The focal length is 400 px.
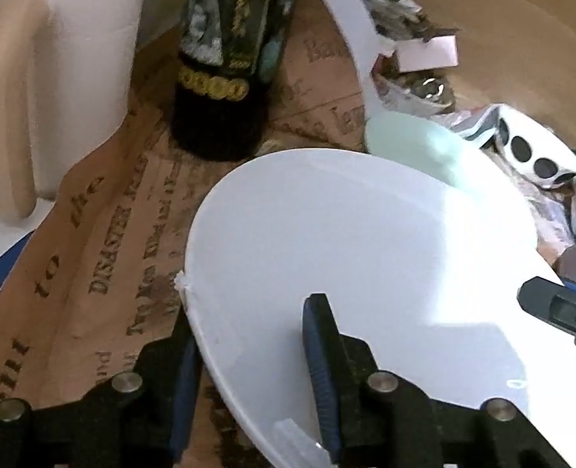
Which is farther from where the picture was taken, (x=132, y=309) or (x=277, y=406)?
(x=132, y=309)

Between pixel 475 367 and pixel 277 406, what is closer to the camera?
pixel 277 406

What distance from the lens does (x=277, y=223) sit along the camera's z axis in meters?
0.165

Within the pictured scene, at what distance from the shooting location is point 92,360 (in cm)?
15.6

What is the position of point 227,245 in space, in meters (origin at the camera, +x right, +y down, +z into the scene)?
(-0.022, 0.004, 0.142)

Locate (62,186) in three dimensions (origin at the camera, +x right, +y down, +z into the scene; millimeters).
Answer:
(-108, -22, 168)

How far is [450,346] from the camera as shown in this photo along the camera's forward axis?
0.540 ft

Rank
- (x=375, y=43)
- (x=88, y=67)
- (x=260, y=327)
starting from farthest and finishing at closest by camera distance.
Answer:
(x=375, y=43)
(x=88, y=67)
(x=260, y=327)

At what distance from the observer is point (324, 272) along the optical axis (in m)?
0.167

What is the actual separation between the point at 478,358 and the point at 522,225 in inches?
8.14

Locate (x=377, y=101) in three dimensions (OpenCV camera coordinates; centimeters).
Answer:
(8.6, -12.4, 35.5)

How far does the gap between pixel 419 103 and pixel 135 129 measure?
0.271 meters

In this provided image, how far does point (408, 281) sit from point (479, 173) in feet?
0.750

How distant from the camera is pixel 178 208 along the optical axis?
0.748 feet

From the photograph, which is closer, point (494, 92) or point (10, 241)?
point (10, 241)

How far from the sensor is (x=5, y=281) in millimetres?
133

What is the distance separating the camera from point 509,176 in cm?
41.0

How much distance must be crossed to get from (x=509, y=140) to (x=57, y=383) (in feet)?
1.563

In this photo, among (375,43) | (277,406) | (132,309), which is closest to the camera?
(277,406)

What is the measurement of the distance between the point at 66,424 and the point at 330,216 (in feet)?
0.467

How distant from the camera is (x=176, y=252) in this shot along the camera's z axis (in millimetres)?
209

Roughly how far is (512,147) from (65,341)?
0.463 m

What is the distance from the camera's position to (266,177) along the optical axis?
17.2 cm
